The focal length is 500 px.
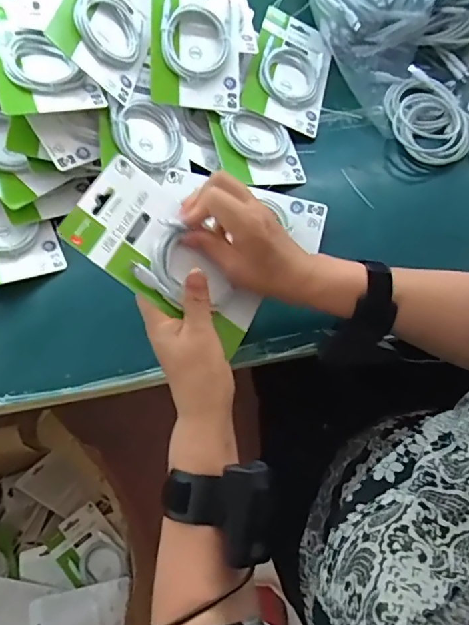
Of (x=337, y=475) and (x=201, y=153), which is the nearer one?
(x=337, y=475)

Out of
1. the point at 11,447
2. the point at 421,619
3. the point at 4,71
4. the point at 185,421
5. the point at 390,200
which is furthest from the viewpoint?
the point at 11,447

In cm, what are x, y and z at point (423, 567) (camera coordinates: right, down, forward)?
(9.6, 12.9, 25.2)

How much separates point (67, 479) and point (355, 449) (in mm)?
657

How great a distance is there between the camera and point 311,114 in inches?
24.13

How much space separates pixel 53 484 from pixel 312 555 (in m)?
0.65

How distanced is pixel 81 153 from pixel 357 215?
316 mm

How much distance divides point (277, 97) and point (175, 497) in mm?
470

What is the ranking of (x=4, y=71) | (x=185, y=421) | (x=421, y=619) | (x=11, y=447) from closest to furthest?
(x=421, y=619) < (x=185, y=421) < (x=4, y=71) < (x=11, y=447)

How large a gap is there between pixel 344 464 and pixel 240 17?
536mm

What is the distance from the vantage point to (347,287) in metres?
0.42

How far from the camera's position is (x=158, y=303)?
418mm

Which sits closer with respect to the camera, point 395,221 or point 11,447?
point 395,221

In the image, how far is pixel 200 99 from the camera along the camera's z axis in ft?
1.86

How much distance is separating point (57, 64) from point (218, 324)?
328 mm

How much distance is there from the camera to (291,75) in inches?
24.66

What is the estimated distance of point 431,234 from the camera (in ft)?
1.84

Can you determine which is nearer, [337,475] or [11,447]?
[337,475]

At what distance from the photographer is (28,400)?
1.622 ft

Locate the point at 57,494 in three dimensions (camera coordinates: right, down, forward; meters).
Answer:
(-0.337, 0.347, 0.972)

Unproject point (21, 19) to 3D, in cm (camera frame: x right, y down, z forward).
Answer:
(-24.2, -33.4, 56.5)

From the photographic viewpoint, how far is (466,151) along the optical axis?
55.7 cm

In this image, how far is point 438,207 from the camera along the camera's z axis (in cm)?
55.8
